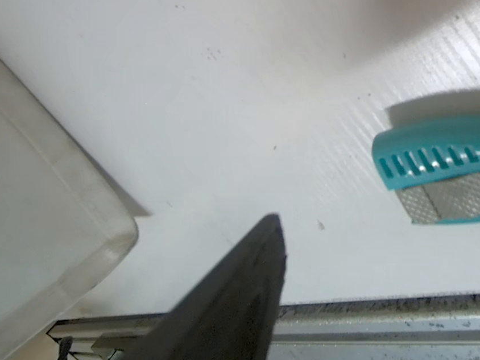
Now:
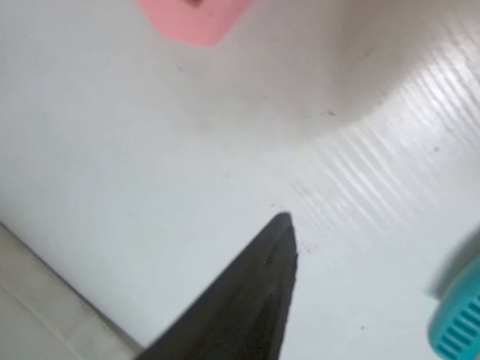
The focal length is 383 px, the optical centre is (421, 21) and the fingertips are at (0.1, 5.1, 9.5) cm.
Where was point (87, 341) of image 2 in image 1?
[72, 170]
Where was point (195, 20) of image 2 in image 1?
out of view
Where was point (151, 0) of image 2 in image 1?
out of view
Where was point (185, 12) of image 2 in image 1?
out of view
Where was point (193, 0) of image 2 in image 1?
out of view
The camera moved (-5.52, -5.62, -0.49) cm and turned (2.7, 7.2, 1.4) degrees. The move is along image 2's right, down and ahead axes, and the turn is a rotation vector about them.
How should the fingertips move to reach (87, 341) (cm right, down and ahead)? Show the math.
Match in image 1: (72, 170)
Lens distortion: small
Corrected for the turn = (72, 170) rotated by (-2.7, -7.2, -1.4) degrees = (-33, 225)
Disparity in x = -33 - 87 = -120 px
Pixels from centre = -33 - 421 = -454 px
Depth = (focal length * move right - pixels from centre * move ahead) / disparity = (383 * (-5.52) - (-454) * (-0.49)) / (-120) = (-2114.16 - 222.46) / (-120) = -2336.62 / (-120) = 19.5 cm
Right of the camera ~ -17.1 cm
Down from the camera ~ 15.3 cm
From the fingertips = (right, down, depth) - fingertips = (-17.1, 15.3, 19.5) - (0.1, 5.1, 9.5) = (-17.2, 10.2, 10.0) cm
Between the fingers? no
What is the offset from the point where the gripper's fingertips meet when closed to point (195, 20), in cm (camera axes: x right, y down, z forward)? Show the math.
Match in image 1: out of view, so can't triangulate
Depth by eye ~ 9.4 cm
Right of the camera = (x - centre x) * depth / focal length = (195 - 421) * 9.4 / 383 = -5.5 cm
Down from the camera = (y - centre y) * depth / focal length = (20 - 21) * 9.4 / 383 = 0.0 cm
From the fingertips = (right, down, depth) - fingertips = (-5.5, 0.0, 9.4) - (0.1, 5.1, 9.5) = (-5.6, -5.1, -0.1) cm
Between the fingers? no
